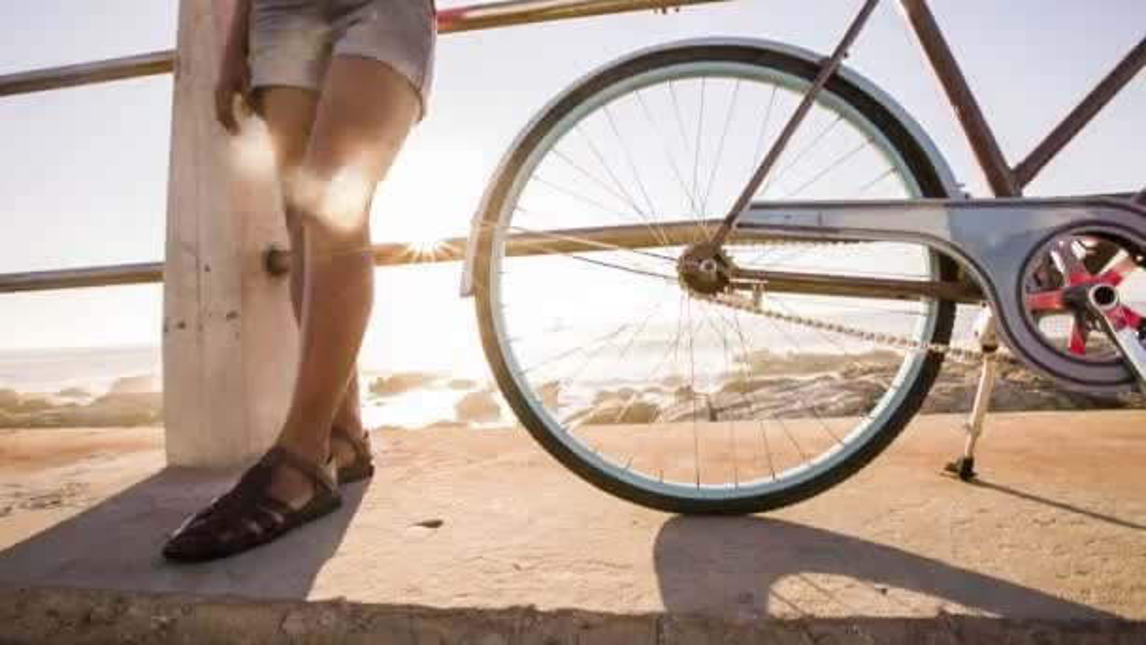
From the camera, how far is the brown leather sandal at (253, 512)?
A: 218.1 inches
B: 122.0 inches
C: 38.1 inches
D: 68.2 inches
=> C
